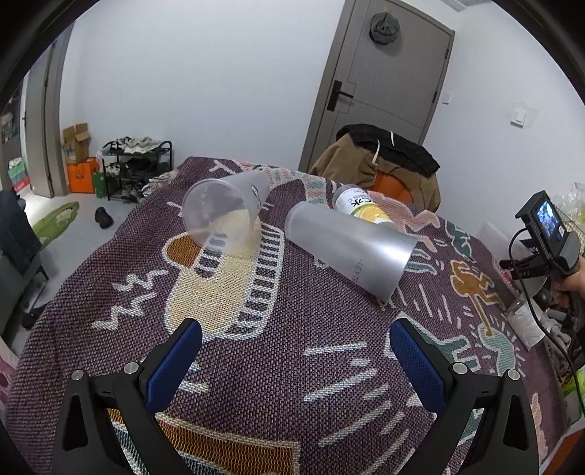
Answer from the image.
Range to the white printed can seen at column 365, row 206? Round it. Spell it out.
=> thirty-one centimetres
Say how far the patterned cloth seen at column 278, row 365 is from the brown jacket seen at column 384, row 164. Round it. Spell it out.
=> ninety-nine centimetres
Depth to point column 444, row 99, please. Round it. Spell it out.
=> one hundred nine centimetres
